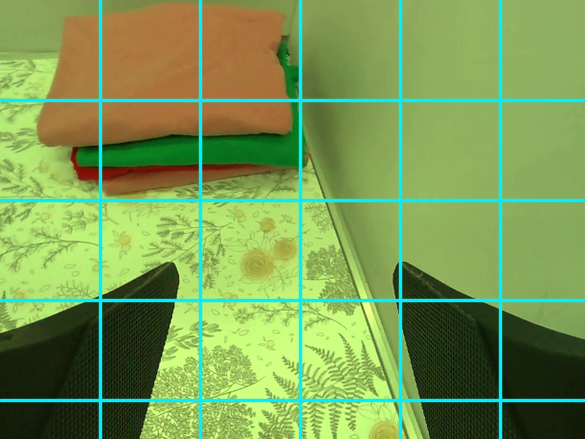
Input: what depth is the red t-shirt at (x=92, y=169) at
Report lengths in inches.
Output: approx. 16 inches
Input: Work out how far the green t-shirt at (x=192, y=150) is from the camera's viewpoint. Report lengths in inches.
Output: approx. 16 inches
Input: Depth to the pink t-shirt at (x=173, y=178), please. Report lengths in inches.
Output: approx. 18 inches
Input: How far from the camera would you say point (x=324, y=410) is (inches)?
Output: approx. 16 inches
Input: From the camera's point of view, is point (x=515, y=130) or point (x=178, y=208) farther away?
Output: point (x=178, y=208)
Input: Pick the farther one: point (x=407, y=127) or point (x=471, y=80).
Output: point (x=407, y=127)
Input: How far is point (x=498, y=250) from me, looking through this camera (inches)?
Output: approx. 12 inches
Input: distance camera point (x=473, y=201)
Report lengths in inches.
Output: approx. 12 inches
